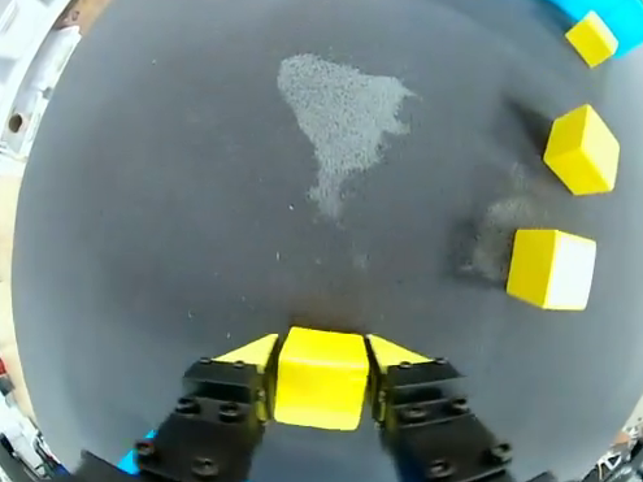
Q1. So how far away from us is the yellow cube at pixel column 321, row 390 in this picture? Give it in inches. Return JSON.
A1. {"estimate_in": 3.1}

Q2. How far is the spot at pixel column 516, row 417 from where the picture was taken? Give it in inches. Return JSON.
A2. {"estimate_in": 4.2}

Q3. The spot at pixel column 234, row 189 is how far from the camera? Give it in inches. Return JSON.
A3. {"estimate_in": 4.3}

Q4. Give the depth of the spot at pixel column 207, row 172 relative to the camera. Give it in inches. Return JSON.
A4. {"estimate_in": 4.4}

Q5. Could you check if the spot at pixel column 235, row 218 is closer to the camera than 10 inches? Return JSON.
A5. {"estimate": true}

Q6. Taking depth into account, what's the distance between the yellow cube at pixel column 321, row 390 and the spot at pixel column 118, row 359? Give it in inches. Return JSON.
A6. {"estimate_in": 5.2}

